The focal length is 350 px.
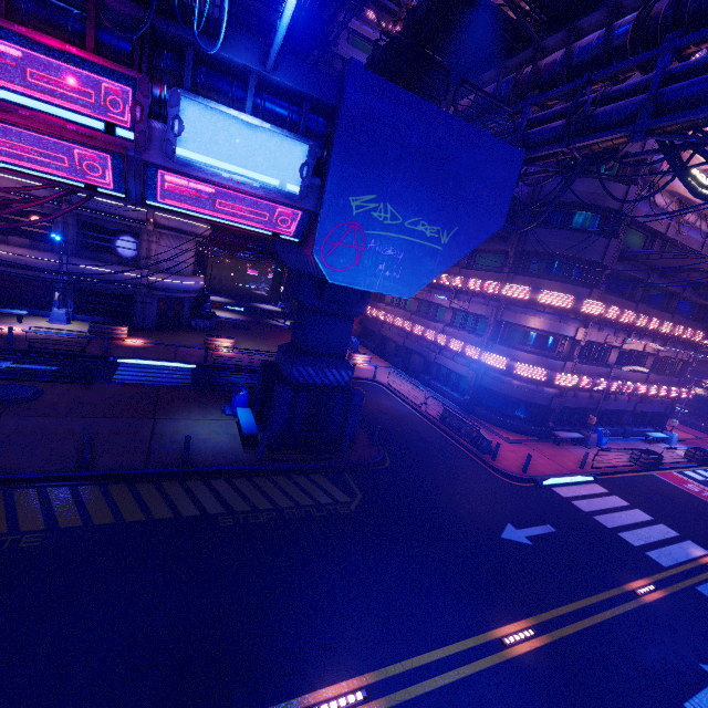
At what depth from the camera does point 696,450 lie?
2605 cm

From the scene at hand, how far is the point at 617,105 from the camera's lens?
39.3 ft

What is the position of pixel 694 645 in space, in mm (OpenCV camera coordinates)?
(9699, 8312, 10094)

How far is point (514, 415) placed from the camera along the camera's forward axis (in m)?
24.2

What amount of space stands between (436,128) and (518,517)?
48.7 ft

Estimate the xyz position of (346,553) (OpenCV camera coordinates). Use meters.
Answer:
(-0.21, 5.95, 10.55)

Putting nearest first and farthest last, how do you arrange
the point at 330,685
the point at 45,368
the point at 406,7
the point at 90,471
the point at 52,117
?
1. the point at 330,685
2. the point at 52,117
3. the point at 90,471
4. the point at 45,368
5. the point at 406,7

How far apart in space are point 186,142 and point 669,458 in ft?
114

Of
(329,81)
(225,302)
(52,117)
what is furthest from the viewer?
(225,302)

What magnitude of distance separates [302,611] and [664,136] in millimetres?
16863

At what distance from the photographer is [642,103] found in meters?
11.2

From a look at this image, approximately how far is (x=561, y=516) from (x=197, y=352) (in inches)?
936

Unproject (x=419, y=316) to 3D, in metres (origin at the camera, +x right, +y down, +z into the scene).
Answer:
(6.03, -3.39, 32.41)

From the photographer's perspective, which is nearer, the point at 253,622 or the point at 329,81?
the point at 253,622

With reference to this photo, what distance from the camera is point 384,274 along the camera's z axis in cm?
1227

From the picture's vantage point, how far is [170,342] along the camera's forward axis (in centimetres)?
2642

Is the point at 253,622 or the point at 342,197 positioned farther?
the point at 342,197

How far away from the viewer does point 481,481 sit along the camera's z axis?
1664cm

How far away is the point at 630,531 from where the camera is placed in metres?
15.3

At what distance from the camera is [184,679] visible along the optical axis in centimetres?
667

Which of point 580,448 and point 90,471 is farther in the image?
point 580,448

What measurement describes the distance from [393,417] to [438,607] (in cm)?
1300

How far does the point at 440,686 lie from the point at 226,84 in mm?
15263
